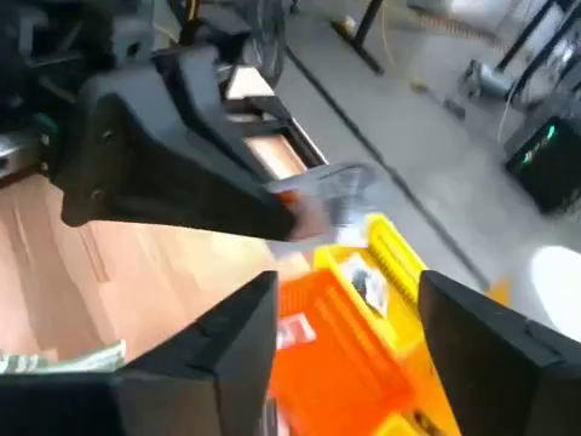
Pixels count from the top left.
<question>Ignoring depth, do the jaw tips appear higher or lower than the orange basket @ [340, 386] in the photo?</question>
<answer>The jaw tips are higher in the photo.</answer>
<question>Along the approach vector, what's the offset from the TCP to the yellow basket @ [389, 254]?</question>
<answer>Along the gripper's pointing direction, the yellow basket @ [389, 254] lies ahead of the fingertips by 35.6 cm.</answer>
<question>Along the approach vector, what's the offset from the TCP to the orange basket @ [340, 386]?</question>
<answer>Along the gripper's pointing direction, the orange basket @ [340, 386] lies ahead of the fingertips by 21.3 cm.</answer>
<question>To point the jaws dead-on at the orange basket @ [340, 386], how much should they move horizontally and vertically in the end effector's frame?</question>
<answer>The in-plane displacement from the gripper axis to the orange basket @ [340, 386] amounts to 1.3 cm to the right and 24.2 cm down.</answer>
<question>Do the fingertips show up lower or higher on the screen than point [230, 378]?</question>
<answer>In the picture, the fingertips appear higher than point [230, 378].</answer>
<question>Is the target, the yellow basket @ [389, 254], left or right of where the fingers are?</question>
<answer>Measured against the claw, the yellow basket @ [389, 254] lies right.</answer>
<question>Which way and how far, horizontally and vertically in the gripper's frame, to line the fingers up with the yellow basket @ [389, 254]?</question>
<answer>To line the gripper up with the yellow basket @ [389, 254] in its own frame, it should move 8.1 cm to the right and 16.5 cm down.</answer>
